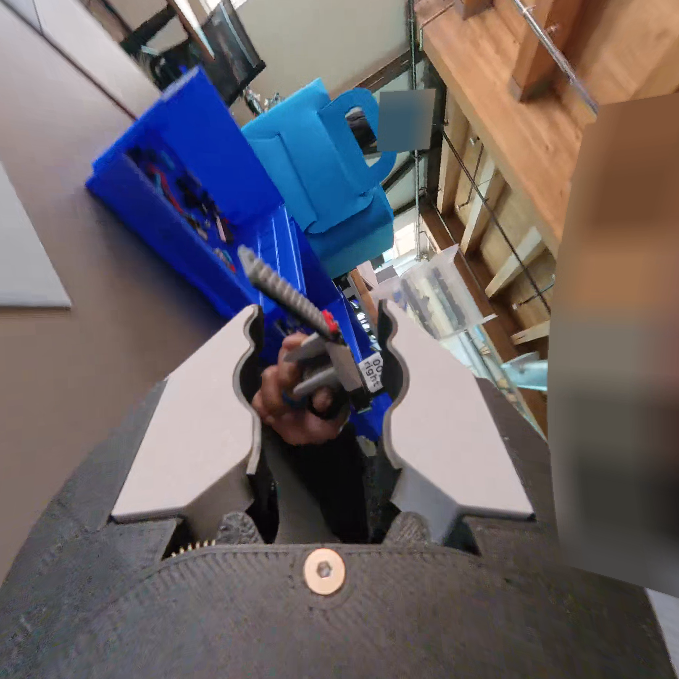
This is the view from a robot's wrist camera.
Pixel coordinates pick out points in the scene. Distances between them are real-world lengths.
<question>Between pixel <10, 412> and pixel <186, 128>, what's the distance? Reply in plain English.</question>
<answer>~47.8 cm</answer>
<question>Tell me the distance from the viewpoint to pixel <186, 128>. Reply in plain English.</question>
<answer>Pixel <186, 128> sits about 48.5 cm away.</answer>
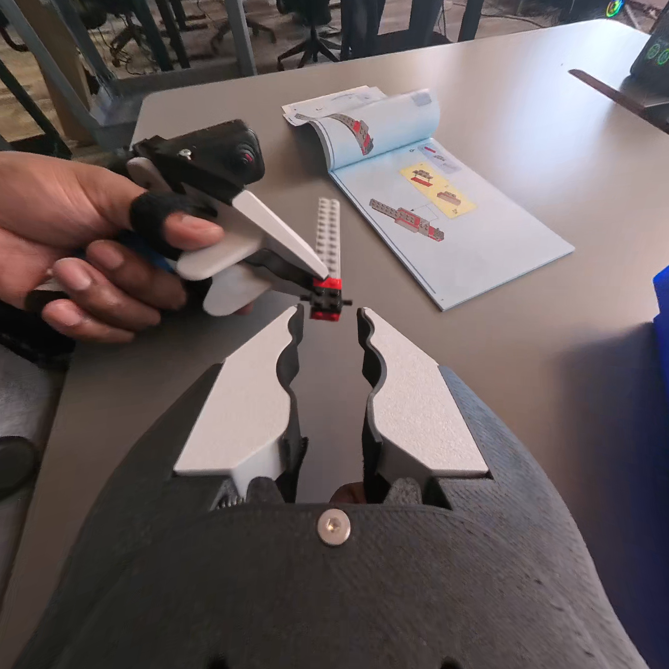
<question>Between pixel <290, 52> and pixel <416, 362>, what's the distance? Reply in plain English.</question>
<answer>~333.6 cm</answer>
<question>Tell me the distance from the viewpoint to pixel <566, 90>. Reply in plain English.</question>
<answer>Pixel <566, 90> sits about 35.4 cm away.</answer>
